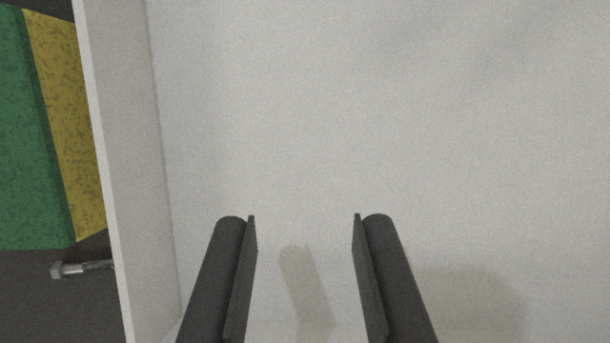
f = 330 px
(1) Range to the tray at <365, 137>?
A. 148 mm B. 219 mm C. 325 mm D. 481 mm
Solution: A
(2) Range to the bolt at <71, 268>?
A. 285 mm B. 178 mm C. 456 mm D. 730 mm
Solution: B
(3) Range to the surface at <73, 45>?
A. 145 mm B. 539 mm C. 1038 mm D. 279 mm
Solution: A
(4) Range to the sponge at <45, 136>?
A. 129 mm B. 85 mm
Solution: A
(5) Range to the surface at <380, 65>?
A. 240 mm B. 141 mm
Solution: B
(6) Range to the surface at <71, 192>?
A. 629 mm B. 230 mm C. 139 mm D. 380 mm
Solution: C
